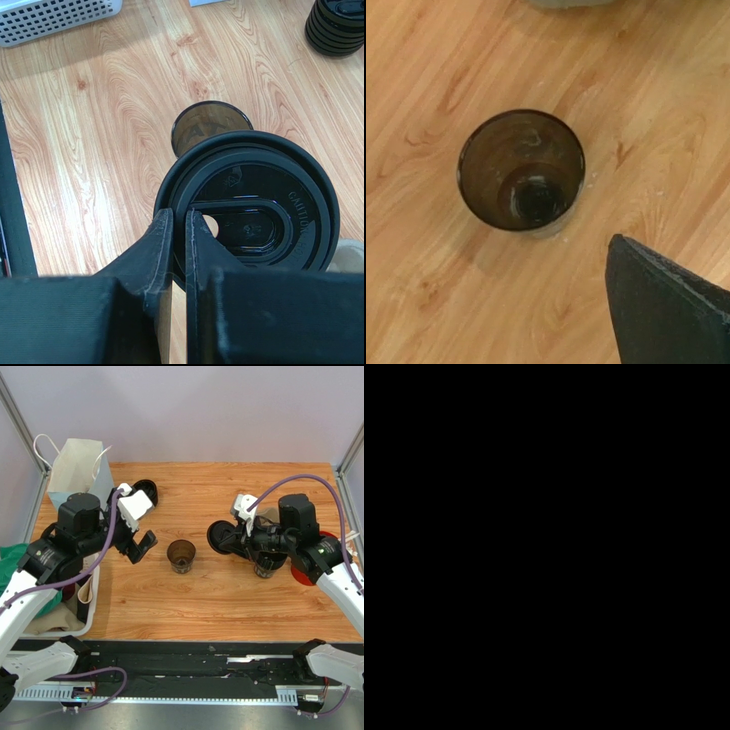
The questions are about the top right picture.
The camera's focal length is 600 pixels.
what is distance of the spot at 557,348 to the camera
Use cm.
46.8 cm.

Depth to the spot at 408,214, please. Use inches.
20.2 in.

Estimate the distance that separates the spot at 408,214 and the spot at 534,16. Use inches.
8.5 in.

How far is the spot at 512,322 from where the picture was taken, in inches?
18.8 in.

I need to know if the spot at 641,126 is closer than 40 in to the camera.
Yep.

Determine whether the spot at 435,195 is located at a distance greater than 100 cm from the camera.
Nope.

